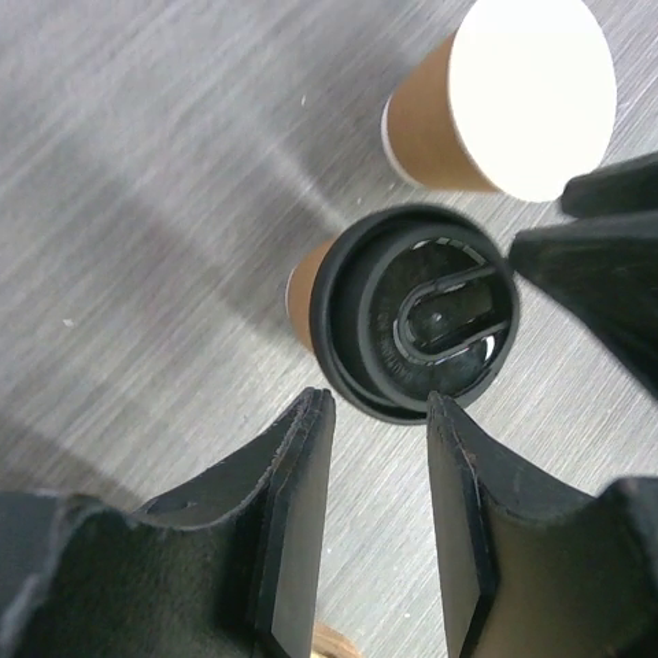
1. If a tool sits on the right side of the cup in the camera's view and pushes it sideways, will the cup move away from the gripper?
No.
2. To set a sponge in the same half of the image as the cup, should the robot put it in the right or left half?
Right.
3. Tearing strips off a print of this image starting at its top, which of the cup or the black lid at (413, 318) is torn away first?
The cup.
